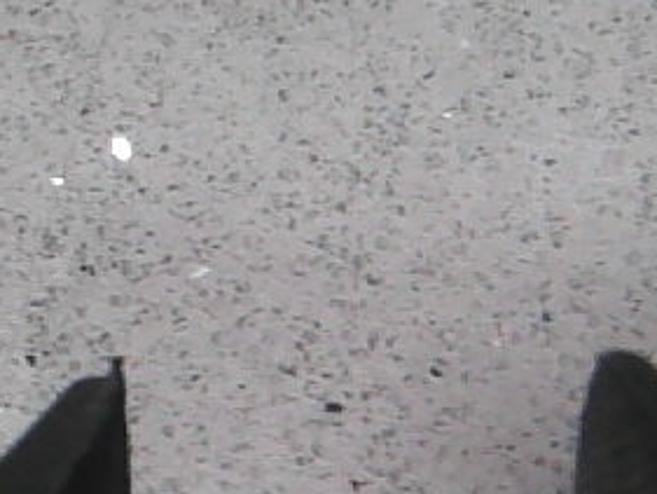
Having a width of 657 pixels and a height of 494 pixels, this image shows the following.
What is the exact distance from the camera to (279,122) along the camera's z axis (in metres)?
0.277

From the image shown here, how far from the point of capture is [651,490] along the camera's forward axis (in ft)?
0.307

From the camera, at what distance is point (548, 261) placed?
25.4 centimetres

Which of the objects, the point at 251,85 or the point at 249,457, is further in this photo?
the point at 251,85

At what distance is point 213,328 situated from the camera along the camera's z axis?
265mm

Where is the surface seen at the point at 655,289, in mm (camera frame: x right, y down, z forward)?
(70, 9, 247)

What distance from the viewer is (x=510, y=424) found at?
24.5 centimetres

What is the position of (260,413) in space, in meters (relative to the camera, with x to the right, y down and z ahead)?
(-0.015, 0.036, 0.257)

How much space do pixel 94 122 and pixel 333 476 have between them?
10.7 cm

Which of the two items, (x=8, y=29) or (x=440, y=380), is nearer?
(x=440, y=380)

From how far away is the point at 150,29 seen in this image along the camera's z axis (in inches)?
11.54

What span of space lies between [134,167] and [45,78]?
0.037m

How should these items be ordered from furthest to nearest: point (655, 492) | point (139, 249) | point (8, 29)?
1. point (8, 29)
2. point (139, 249)
3. point (655, 492)

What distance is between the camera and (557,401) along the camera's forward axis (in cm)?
24.4

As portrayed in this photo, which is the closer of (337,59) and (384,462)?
(384,462)

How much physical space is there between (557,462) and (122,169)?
12.3cm

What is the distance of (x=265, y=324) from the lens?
263 mm

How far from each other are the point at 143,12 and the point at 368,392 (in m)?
0.116

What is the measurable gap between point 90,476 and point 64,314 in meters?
0.180

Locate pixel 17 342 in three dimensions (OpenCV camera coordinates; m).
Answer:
(-0.073, 0.022, 0.273)

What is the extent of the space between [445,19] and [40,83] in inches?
4.14

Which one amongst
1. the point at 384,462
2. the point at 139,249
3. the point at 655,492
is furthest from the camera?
the point at 139,249

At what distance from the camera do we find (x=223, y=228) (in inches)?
10.70
